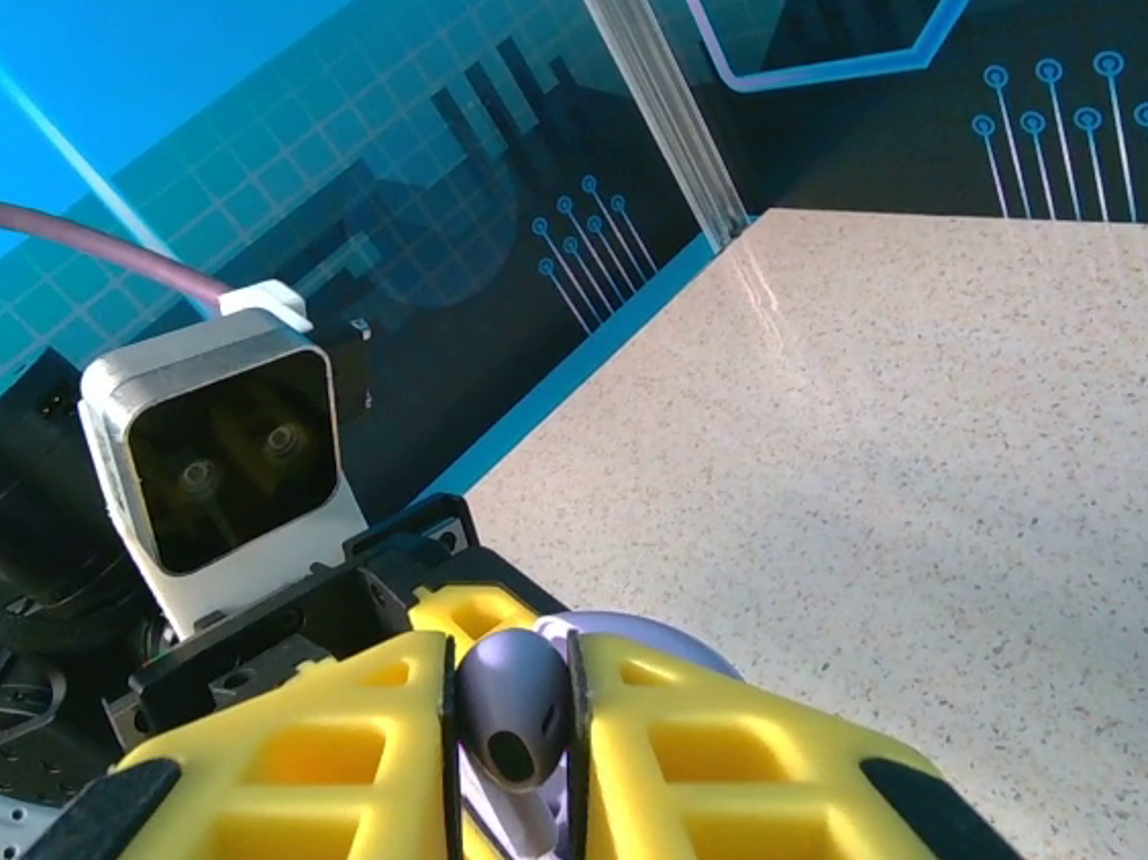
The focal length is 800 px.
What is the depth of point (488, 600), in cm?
16.8
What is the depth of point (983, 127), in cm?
61.4
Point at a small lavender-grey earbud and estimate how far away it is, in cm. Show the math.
Position in the image: (514, 685)
Endpoints: (514, 630), (514, 789)
Size in the image = 789 − 630 = 159 px
Actual size ≈ 1.6 cm
Depth = focal length × actual size / size in the image = 800 × 1.6 / 159 = 8.1 cm
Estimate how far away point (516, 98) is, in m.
0.803
